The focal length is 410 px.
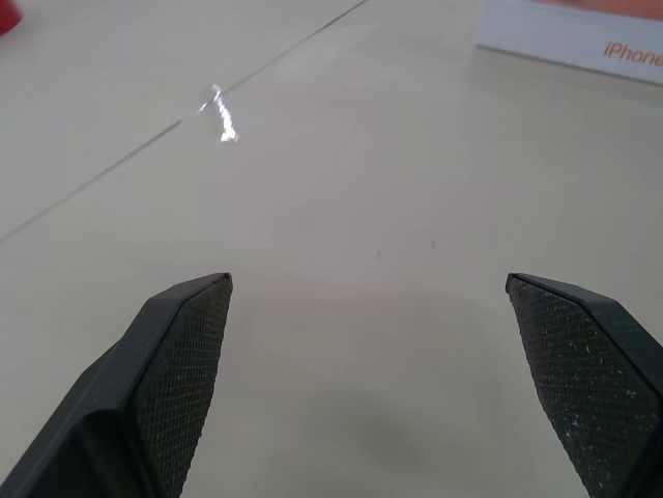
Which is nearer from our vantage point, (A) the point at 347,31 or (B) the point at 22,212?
(B) the point at 22,212

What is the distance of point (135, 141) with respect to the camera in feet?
0.743

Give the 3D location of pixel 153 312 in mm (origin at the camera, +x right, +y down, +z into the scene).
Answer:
(-31, 11, 71)

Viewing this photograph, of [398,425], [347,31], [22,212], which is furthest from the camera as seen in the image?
[347,31]

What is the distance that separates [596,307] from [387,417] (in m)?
0.047

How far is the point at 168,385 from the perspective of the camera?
6.5cm

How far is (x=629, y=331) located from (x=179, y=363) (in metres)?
0.076

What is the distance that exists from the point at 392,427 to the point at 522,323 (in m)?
0.038

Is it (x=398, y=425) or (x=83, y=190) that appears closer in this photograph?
(x=398, y=425)

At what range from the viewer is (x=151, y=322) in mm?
69

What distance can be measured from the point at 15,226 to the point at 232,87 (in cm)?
14.2

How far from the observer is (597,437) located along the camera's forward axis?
2.69 inches

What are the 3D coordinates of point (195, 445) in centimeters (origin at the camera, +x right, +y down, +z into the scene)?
(-2.5, 3.6, 7.4)

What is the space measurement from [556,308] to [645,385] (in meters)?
0.022

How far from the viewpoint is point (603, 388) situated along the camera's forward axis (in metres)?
0.067

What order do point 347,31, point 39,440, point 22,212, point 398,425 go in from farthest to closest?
point 347,31
point 22,212
point 398,425
point 39,440

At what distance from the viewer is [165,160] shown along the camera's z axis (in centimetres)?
21.3

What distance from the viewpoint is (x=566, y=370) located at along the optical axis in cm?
7.8

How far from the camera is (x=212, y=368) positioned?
0.285 feet

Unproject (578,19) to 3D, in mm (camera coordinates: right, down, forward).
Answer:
(138, -130, 225)

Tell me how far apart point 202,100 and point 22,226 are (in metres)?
0.120

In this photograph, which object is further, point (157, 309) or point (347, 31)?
point (347, 31)

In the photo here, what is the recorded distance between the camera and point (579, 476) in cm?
7.3
